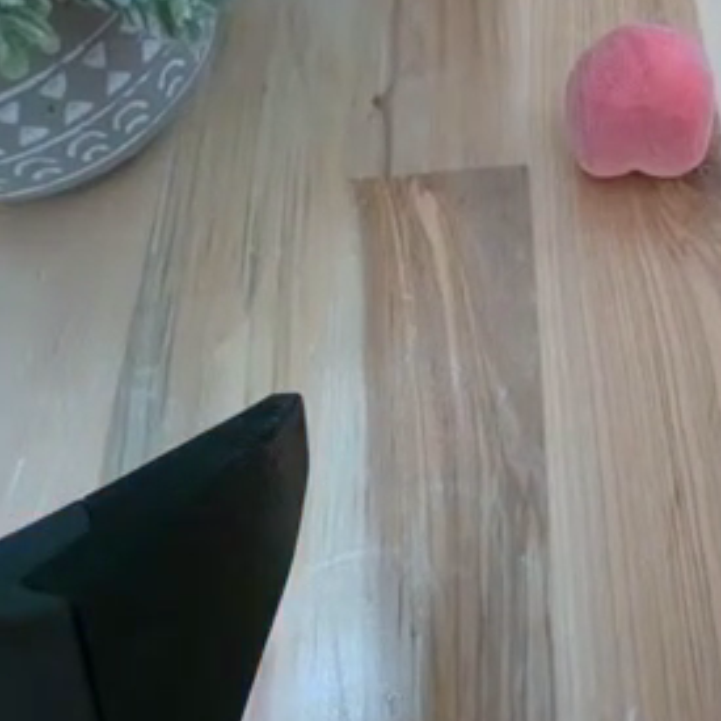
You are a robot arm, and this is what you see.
1. Could you tell me the width of the small pink peach?
3.1 cm.
2. Along the viewing direction, how far away is the small pink peach?
17.1 cm.
